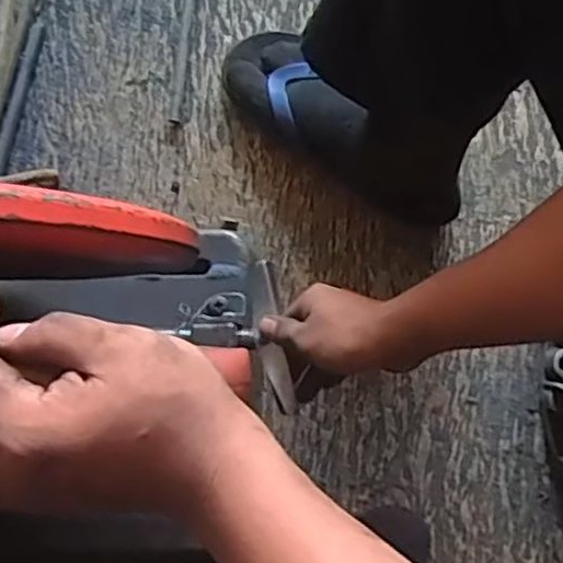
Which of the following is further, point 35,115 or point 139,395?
point 35,115

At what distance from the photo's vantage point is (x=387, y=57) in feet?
1.49

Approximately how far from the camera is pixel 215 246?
61.1cm

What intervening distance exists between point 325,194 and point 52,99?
0.942 ft

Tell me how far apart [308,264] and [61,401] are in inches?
16.25

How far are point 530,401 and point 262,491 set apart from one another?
1.445ft

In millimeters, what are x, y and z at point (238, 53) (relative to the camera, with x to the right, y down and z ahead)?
(-41, -220, 665)

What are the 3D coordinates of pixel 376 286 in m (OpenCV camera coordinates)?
(0.090, 0.003, 0.673)

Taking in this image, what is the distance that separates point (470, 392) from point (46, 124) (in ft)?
1.57

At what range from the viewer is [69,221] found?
0.35m

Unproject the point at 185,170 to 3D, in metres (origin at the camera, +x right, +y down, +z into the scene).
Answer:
(-0.092, -0.109, 0.686)

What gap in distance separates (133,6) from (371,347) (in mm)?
449

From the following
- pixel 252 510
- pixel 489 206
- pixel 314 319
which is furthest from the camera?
pixel 489 206

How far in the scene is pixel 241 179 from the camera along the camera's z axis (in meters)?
0.68

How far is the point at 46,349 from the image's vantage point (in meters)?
0.30

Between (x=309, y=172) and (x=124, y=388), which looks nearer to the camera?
(x=124, y=388)

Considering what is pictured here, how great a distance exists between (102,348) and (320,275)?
398 mm

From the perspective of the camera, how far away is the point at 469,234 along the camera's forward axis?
66.3 cm

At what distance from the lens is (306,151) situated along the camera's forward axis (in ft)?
2.13

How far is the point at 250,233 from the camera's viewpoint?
0.68 meters

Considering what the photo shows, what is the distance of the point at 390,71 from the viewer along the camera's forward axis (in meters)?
0.46

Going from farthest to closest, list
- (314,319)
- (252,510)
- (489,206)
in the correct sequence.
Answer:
(489,206) → (314,319) → (252,510)

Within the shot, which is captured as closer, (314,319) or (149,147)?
(314,319)
